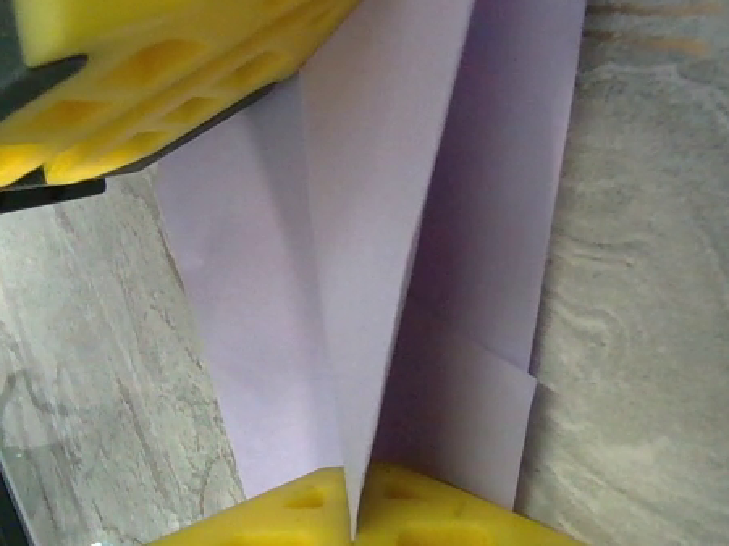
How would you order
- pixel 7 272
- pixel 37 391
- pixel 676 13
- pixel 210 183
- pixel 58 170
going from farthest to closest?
pixel 7 272 > pixel 37 391 > pixel 210 183 > pixel 58 170 > pixel 676 13

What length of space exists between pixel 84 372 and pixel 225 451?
0.335 feet

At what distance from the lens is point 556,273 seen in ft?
0.241

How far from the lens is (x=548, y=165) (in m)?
0.073

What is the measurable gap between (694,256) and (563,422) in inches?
0.97

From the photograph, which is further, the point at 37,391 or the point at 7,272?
the point at 7,272

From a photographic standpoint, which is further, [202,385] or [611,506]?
[202,385]

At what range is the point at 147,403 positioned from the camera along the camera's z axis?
17.4 cm

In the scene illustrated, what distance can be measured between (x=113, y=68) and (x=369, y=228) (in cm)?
4.1

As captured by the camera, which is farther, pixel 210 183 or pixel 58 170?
pixel 210 183

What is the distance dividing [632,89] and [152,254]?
0.424ft

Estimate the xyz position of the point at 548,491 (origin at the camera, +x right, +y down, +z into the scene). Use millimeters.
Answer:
(22, 26, 77)

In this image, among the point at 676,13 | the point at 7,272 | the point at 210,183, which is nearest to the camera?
the point at 676,13

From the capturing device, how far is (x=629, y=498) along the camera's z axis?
6.9 cm

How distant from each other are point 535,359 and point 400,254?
23mm

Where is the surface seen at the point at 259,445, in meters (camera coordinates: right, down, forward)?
(-0.021, 0.034, 0.124)

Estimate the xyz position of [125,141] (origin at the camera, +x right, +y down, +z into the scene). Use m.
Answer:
(-0.035, -0.019, 0.092)

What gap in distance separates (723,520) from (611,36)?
1.95 inches

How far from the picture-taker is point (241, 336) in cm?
12.5

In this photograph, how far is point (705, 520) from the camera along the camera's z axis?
63 mm

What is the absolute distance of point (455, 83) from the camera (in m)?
0.081

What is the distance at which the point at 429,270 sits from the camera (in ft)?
0.286

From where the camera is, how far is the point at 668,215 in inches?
2.49
